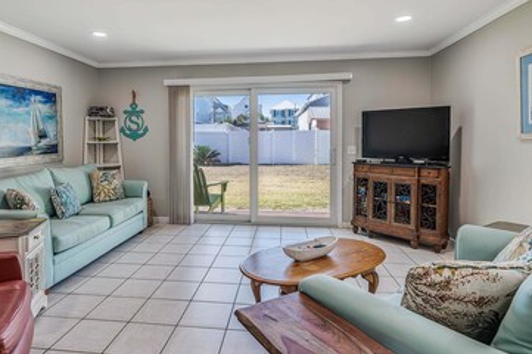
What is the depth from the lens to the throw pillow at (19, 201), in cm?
292.0
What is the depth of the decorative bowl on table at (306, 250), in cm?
234.2
